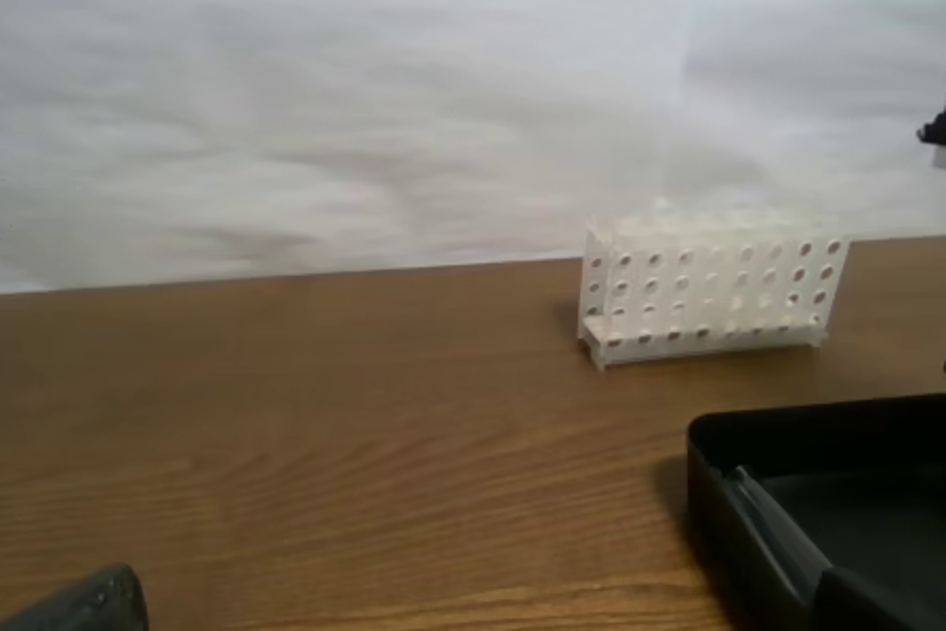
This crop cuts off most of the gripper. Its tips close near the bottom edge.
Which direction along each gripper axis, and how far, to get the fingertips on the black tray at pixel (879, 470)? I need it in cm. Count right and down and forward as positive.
[21.3, 15.1, 25.5]
